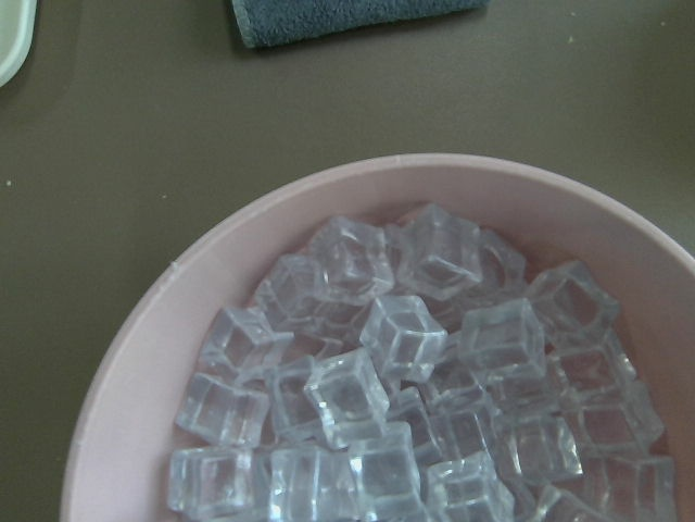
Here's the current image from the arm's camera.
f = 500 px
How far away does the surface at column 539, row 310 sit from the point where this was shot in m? 0.168 metres.
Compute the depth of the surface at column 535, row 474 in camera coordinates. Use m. 0.170 metres.
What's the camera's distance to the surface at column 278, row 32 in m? 0.235 metres.
